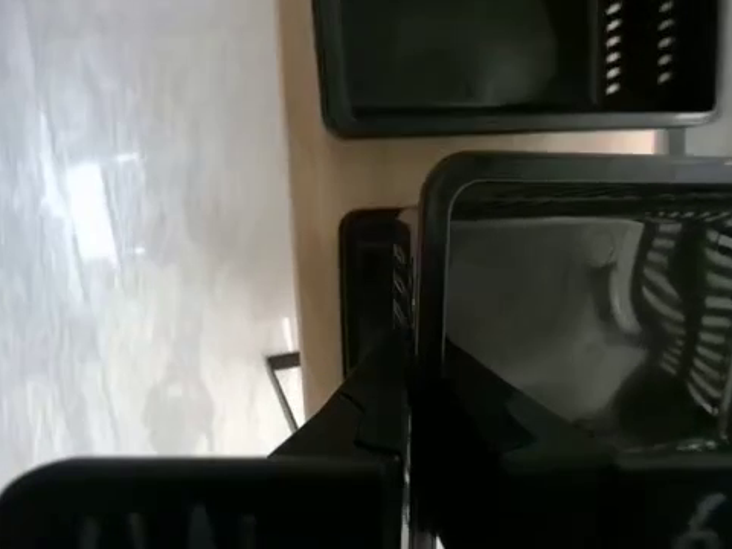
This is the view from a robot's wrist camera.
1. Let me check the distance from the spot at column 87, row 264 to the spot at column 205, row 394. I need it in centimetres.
11.8 centimetres
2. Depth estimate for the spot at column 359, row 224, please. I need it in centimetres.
18.9 centimetres
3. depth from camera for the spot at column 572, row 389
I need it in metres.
0.169 metres
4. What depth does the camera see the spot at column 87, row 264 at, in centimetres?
32.5 centimetres
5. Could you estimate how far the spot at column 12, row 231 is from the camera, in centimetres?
31.0 centimetres
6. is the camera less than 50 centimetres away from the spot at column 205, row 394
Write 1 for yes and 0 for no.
1
